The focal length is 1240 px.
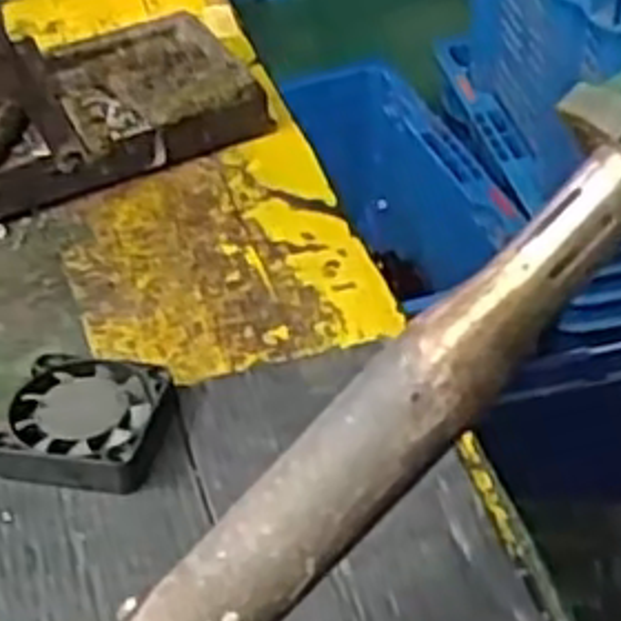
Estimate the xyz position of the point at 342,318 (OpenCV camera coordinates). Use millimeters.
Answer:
(9, 2, 365)

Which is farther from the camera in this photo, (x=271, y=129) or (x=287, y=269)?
(x=271, y=129)

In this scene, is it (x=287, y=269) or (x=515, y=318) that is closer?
(x=515, y=318)

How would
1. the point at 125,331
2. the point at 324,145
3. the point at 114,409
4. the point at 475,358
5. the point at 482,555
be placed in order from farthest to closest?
the point at 324,145
the point at 125,331
the point at 114,409
the point at 482,555
the point at 475,358

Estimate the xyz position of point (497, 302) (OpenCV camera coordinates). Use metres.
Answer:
(0.031, -0.001, 0.207)

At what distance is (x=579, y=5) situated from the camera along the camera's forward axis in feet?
3.191

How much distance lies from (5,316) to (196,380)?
0.227 ft

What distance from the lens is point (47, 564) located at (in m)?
0.298

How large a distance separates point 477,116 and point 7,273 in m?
0.914

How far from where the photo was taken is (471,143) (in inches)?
49.04

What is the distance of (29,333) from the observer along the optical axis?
14.72 inches

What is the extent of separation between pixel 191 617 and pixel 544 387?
89.2 cm

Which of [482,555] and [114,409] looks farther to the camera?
[114,409]

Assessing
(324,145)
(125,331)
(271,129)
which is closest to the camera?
(125,331)

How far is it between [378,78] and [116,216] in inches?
35.99

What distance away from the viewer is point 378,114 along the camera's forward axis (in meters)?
1.315

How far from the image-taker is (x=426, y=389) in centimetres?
20.5

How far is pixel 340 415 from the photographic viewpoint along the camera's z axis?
0.687 ft

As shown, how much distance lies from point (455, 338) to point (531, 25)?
940 mm

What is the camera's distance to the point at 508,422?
42.43 inches

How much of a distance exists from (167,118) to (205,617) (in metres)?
0.241

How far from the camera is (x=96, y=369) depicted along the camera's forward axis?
338 millimetres

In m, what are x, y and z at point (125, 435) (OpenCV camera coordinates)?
(-0.048, 0.032, 0.317)
